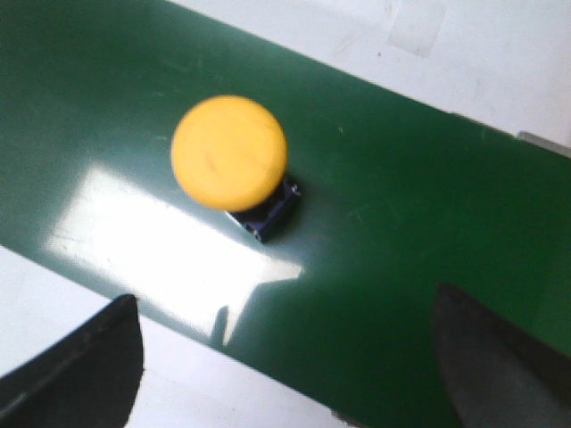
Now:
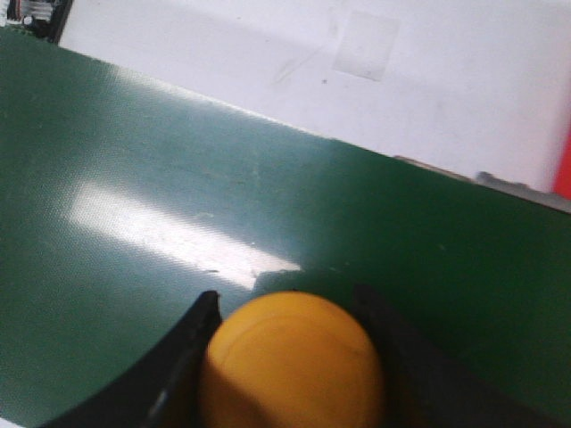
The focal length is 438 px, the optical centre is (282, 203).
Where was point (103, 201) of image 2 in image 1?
hidden
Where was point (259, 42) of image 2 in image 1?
[322, 16]
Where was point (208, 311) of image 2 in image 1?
on the gripper
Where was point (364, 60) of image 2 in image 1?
[415, 38]
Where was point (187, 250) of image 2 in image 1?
hidden
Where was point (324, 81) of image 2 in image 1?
[378, 54]
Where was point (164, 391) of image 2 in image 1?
on the gripper
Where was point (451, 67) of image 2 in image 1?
[490, 49]
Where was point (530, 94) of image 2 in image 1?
[558, 78]
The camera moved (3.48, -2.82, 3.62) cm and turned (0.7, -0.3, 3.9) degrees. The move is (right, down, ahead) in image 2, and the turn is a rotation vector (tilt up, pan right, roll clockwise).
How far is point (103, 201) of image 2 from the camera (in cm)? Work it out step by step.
Same point in image 1: hidden, so can't triangulate
Depth ~ 18.2 cm
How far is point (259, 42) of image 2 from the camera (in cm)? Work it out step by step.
Same point in image 1: (322, 16)
Lens distortion: small
Corrected for the turn = (322, 16) rotated by (-0.7, 0.3, -3.9) degrees = (312, 20)
Shift in x = 312 - 259 = 53 px
Pixels from centre = 312 - 282 = 30 px
Depth = (focal length * move right - pixels from centre * move ahead) / shift = (438 * 3.48 - 30 * 3.62) / 53 = (1524.24 - 108.6) / 53 = 1415.64 / 53 = 26.7 cm
